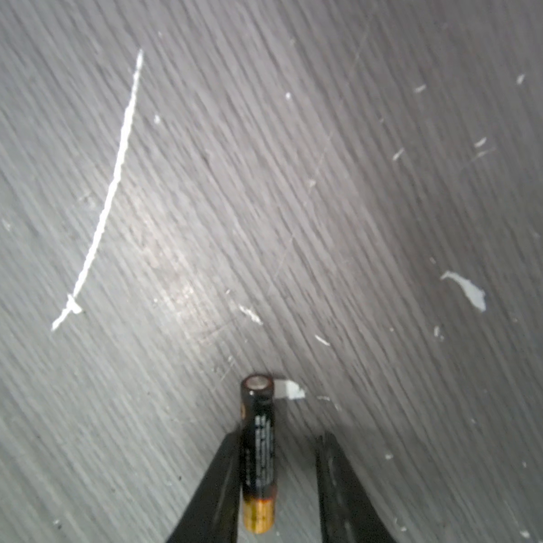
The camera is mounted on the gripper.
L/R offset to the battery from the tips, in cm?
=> Left by 0.6 cm
